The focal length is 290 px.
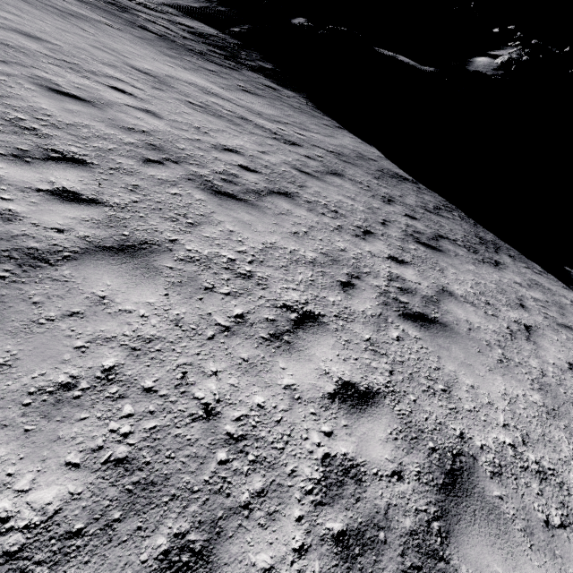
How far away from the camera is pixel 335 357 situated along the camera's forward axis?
3303mm

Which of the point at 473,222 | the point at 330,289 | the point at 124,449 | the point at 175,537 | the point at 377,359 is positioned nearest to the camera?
the point at 175,537

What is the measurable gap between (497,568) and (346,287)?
3.29 m

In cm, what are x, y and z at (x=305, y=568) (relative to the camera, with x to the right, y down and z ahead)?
(12, 176, 179)

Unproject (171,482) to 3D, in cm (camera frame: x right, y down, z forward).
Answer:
(-74, 126, 184)

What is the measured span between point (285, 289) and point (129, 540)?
2829mm

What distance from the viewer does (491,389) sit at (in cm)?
407

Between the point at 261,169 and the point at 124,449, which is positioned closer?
the point at 124,449

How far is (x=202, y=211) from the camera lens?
460 centimetres

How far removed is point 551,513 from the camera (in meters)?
2.87

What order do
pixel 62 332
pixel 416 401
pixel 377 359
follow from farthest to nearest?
pixel 377 359, pixel 416 401, pixel 62 332

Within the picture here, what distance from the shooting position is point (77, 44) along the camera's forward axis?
902 centimetres

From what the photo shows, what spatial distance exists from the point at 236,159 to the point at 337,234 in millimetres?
3238

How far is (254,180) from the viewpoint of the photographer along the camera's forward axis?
6555 millimetres

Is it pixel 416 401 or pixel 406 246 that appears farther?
pixel 406 246

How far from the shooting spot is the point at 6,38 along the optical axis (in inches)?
269

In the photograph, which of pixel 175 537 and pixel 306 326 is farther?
pixel 306 326

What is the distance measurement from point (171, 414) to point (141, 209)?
2.96m

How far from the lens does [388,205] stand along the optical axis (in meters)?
9.68

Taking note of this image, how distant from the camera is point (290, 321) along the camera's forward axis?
11.3 feet

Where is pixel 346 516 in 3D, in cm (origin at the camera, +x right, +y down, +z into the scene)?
(44, 168, 210)

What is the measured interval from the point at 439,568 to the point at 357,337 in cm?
216

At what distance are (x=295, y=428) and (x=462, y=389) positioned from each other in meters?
2.64
